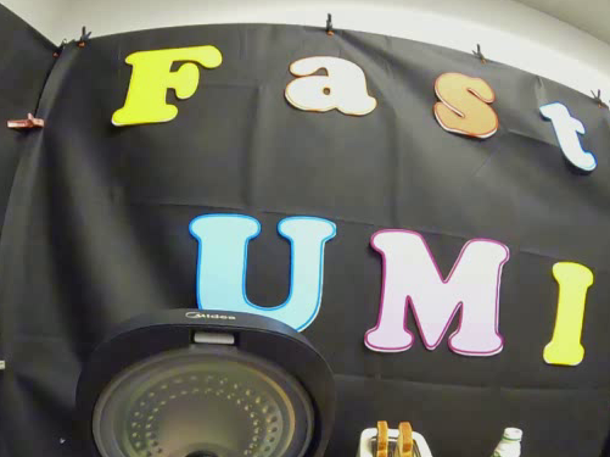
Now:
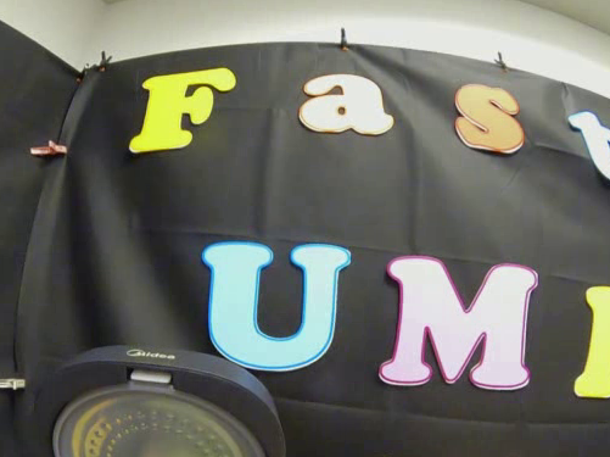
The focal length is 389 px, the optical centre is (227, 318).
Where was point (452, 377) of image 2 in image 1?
[432, 343]
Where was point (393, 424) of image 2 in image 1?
[379, 389]
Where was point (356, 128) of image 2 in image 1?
[340, 108]
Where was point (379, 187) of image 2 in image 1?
[362, 163]
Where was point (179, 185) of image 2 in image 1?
[164, 158]
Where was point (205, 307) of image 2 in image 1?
[192, 278]
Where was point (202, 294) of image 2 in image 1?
[190, 265]
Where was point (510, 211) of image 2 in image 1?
[484, 190]
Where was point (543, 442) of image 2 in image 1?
[517, 407]
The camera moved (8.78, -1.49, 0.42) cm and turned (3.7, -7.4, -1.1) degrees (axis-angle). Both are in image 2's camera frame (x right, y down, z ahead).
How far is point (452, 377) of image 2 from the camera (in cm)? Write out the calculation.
Match in image 1: (432, 343)
Lens distortion: too large to triangulate
Depth by eye: about 70.5 cm
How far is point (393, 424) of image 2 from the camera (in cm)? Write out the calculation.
Match in image 1: (379, 389)
Lens distortion: too large to triangulate
Depth by eye: about 73.8 cm
